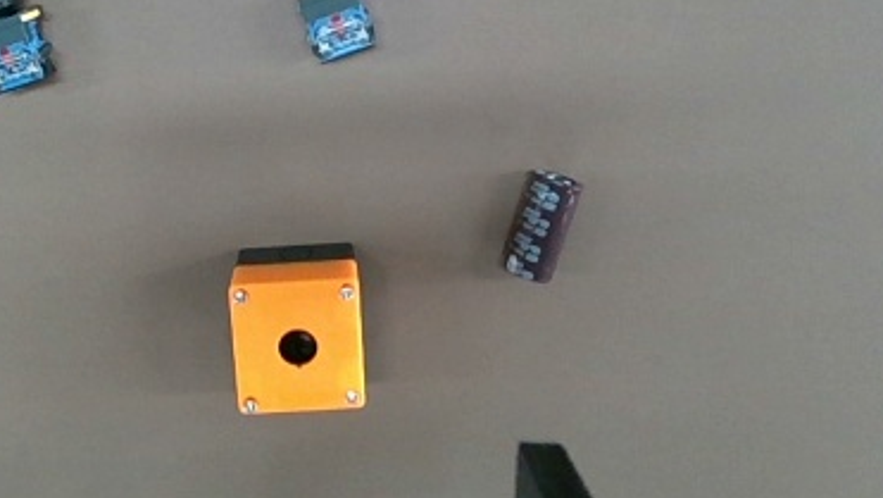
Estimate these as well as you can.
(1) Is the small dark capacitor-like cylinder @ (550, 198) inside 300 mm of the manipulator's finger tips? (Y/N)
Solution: N
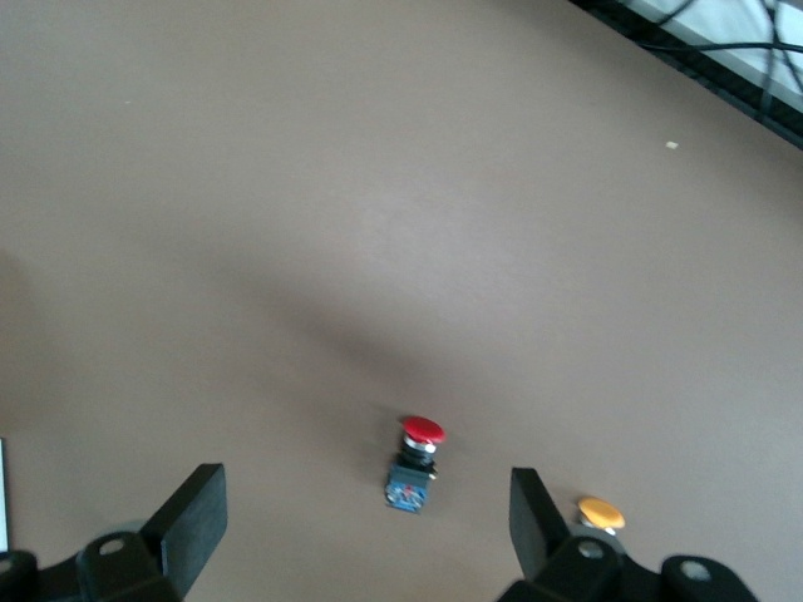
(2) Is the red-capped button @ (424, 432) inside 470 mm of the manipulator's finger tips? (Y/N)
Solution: Y
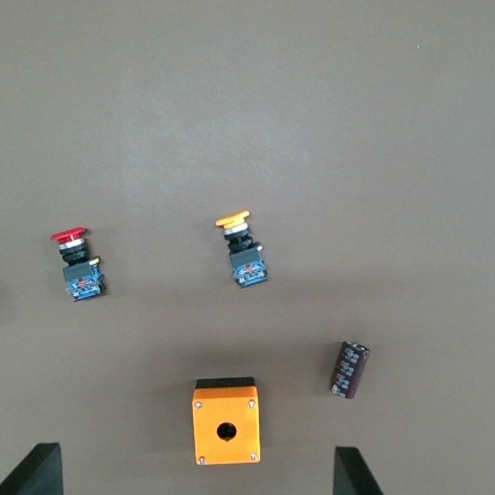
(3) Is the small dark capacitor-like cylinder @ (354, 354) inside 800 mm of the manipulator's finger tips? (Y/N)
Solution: Y
